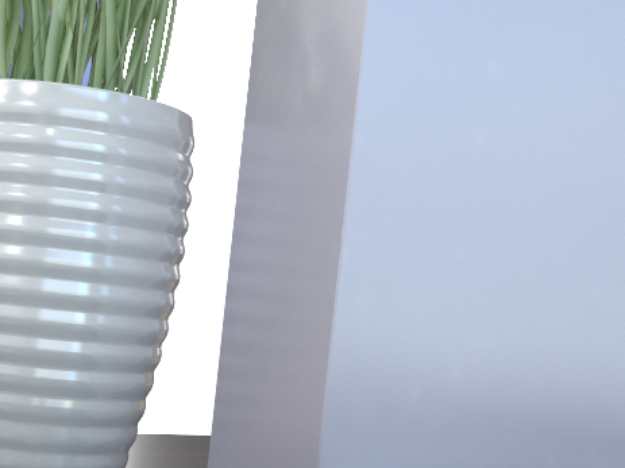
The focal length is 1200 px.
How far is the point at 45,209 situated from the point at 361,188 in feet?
0.58

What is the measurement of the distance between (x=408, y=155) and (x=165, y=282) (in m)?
0.17

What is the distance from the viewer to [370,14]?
61 cm

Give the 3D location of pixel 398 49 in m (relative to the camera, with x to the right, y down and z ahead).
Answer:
(0.04, -0.09, 0.62)

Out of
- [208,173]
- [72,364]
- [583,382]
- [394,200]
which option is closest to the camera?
[394,200]

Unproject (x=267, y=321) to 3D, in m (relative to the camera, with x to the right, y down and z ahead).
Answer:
(-0.02, 0.05, 0.64)

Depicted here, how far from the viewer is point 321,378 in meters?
0.60

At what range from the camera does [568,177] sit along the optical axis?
0.70 metres

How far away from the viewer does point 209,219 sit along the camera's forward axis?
7.03 m

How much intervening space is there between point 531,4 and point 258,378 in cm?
25

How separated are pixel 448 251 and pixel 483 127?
7 centimetres

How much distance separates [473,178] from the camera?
0.65m

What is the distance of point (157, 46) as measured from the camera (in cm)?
72

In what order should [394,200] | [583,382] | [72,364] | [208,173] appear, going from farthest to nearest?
[208,173]
[583,382]
[72,364]
[394,200]

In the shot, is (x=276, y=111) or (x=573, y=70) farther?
(x=573, y=70)

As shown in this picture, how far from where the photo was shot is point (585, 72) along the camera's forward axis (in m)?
0.71

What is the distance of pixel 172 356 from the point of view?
23.6ft

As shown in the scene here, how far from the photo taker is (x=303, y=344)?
0.61 m

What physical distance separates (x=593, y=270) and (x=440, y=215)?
0.13 meters

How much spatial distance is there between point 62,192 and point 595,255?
1.02 feet

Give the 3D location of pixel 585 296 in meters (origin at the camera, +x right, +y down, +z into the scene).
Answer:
(0.16, 0.04, 0.71)

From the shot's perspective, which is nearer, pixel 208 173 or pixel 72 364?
pixel 72 364
